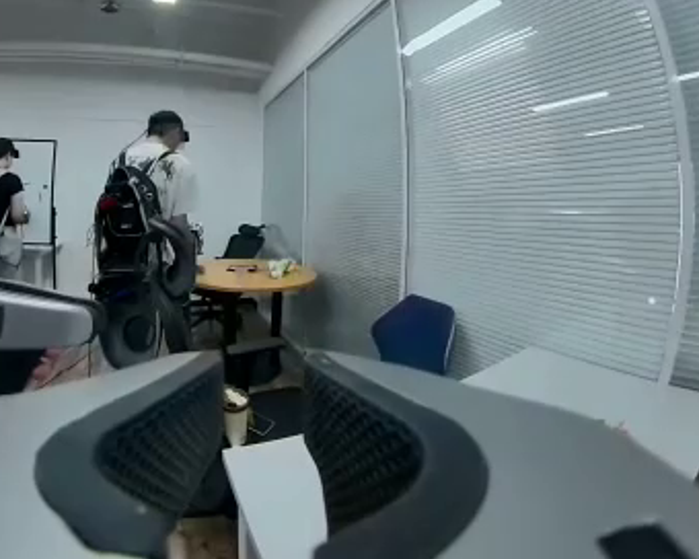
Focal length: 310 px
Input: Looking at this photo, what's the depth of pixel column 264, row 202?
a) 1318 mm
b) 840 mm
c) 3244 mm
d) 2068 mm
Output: c
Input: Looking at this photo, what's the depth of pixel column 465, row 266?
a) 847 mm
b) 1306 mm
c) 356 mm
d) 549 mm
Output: b
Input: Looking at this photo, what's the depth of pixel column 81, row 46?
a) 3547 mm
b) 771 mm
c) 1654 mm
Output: c
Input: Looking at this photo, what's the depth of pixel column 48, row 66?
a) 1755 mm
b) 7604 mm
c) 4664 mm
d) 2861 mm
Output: a
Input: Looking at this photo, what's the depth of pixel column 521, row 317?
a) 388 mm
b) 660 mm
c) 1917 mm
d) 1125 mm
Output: d
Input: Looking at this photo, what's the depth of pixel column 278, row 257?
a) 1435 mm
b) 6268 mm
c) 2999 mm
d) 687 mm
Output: c
